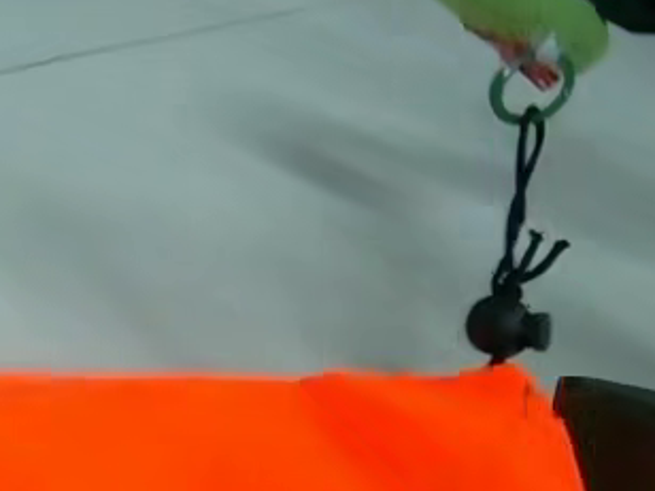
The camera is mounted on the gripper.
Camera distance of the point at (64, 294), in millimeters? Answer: 230mm
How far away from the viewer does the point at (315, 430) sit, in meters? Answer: 0.181m
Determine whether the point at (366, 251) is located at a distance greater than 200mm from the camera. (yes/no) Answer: yes
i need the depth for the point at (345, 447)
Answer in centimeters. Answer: 17.8cm
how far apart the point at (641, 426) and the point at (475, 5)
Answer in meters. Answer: 0.168m
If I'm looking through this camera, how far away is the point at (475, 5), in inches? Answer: 9.3in
